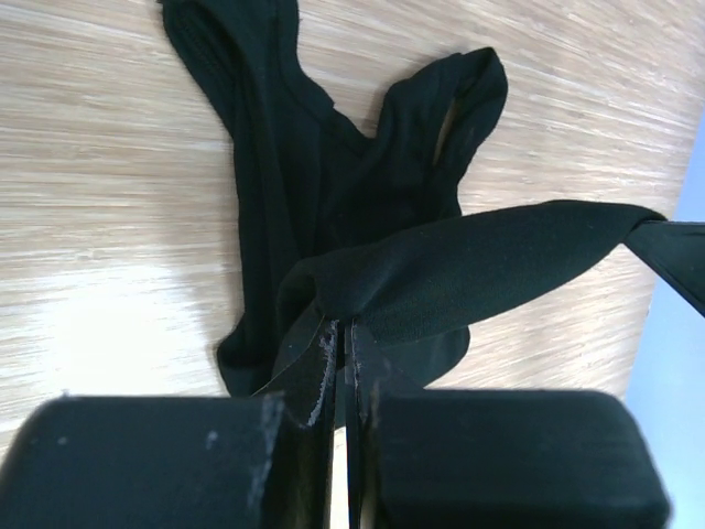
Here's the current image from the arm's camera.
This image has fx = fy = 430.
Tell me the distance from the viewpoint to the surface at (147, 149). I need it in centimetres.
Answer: 20.2 cm from the camera.
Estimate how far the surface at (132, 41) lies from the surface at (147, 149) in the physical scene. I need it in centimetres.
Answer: Roughly 4.6 cm in a straight line.
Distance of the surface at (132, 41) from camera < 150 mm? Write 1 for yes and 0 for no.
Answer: 0
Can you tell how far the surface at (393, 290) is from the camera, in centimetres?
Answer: It's about 15.6 cm away.
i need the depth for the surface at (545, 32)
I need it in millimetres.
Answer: About 340 mm from the camera.
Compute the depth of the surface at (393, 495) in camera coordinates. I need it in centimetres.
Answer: Roughly 3.1 cm.
